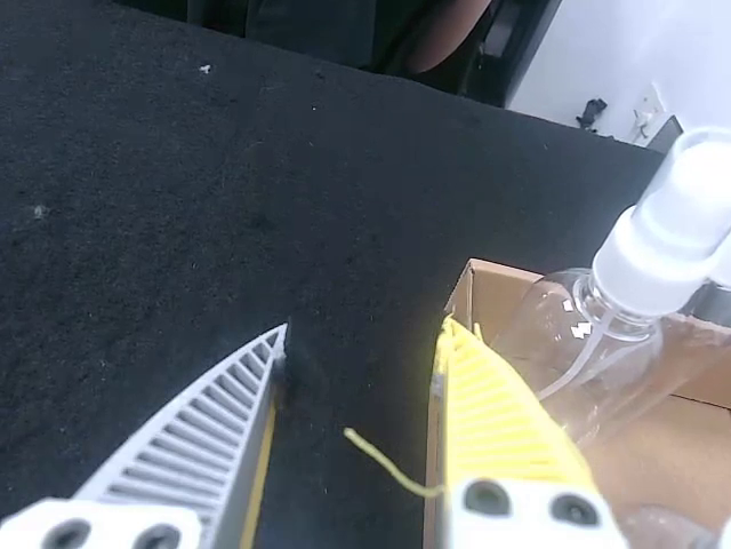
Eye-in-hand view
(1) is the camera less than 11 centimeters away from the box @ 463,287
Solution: No
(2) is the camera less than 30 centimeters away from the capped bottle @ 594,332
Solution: Yes
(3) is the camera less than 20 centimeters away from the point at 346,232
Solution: No
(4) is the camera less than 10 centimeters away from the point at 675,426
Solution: No
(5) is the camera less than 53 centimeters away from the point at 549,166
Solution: Yes
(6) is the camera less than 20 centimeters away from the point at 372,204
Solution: No
